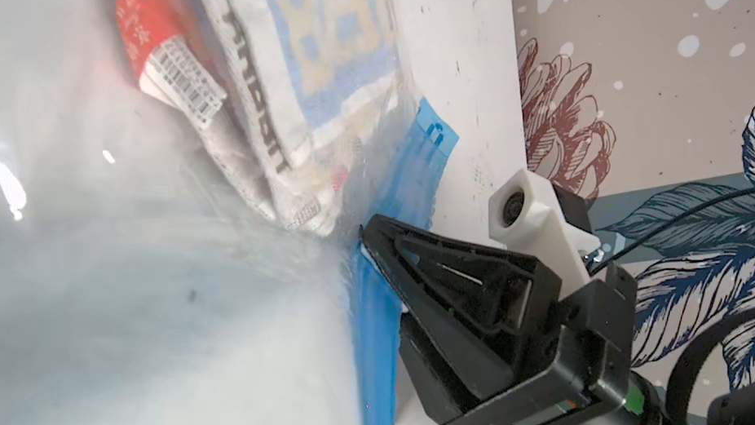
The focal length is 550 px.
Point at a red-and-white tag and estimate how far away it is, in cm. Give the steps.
Position in the image: (173, 76)
Endpoints: (137, 77), (187, 45)
Size in the image = √((187 − 137)² + (77 − 45)²) = 59 px
True size ≈ 1.6 cm
Distance = focal length × true size ÷ size in the image = 550 × 1.6 ÷ 59 = 14.9 cm
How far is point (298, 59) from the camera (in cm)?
18.1
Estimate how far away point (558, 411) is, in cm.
20.0
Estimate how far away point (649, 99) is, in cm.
67.9
